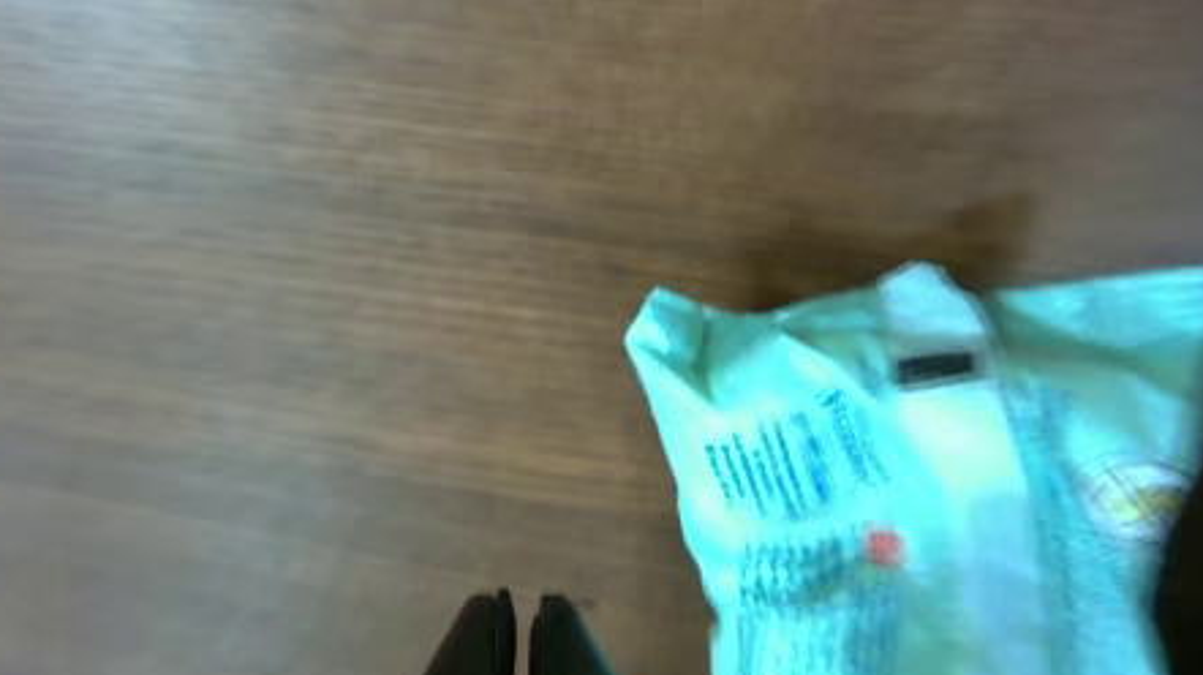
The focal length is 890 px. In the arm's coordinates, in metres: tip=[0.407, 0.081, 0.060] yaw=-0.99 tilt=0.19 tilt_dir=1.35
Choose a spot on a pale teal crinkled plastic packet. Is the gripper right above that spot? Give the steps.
Pale teal crinkled plastic packet: pixel (937, 439)
Spot straight below the gripper: (573, 393)
Gap right in the picture ≈ 0.050 m
Gap up in the picture ≈ 0.013 m (as if seen from straight overhead; perspective puts the point's pixel below the landing spot)
Picture right, in the arm's axes = (cos(yaw), sin(yaw)) = (cos(-0.99), sin(-0.99)) = (0.549, -0.836)
Picture up, in the arm's axes = (-sin(yaw), cos(yaw)) = (0.836, 0.549)
Move = gap right * picture right + gap up * picture up = 0.050 * (0.549, -0.836) + 0.013 * (0.836, 0.549) = (0.038, -0.035) m
Goal = tip + move = (0.407, 0.081) + (0.038, -0.035) = (0.445, 0.046) m
Distance to move = sqrt(0.038^2 + (-0.035)^2) = 0.052 m
Lined up (within 0.02 m)? 0.052 >= 0.02, so no
